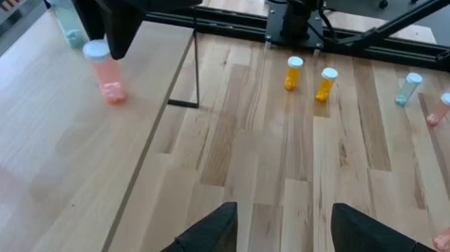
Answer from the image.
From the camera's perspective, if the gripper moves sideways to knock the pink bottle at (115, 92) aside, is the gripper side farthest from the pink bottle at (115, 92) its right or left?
right
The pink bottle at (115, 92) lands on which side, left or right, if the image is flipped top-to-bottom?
left
